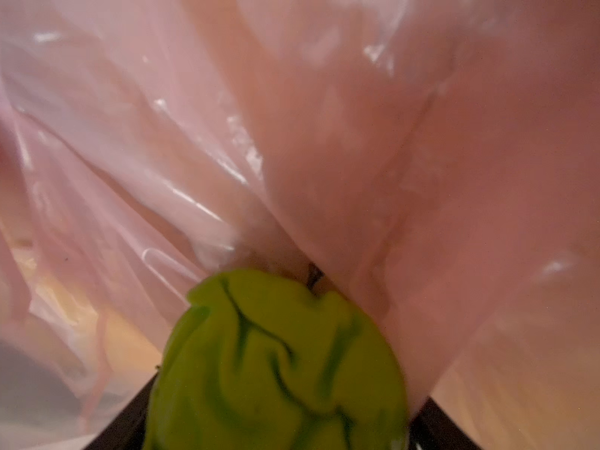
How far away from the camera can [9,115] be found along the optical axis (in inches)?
2.49

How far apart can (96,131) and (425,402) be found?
0.357ft

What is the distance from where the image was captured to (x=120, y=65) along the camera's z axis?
53 mm

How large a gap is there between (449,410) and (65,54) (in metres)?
0.174

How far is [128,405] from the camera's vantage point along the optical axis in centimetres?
6.6

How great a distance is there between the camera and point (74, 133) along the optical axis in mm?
61

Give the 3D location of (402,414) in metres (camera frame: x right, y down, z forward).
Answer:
(0.023, 0.041, 0.061)

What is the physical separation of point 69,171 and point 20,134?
0.054 ft

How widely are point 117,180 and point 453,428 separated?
0.340 feet

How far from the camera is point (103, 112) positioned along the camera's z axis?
0.192ft

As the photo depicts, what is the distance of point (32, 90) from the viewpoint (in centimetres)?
5.9

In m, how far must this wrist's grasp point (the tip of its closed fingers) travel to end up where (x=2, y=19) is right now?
0.119

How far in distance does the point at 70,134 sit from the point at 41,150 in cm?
1.5

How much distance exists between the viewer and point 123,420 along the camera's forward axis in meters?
0.060

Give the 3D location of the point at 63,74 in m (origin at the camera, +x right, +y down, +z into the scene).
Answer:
(-0.058, -0.034, 0.056)

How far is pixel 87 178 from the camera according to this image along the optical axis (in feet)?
0.222

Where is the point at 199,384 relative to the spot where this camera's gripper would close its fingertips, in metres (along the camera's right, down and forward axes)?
(-0.013, -0.016, -0.042)

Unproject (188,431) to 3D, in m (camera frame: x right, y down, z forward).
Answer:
(-0.022, 0.038, 0.049)

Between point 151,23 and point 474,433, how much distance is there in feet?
0.582

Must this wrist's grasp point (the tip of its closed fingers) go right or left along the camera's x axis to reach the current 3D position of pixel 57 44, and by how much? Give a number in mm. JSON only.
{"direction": "left", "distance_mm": 48}

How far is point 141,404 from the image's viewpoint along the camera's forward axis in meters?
0.065
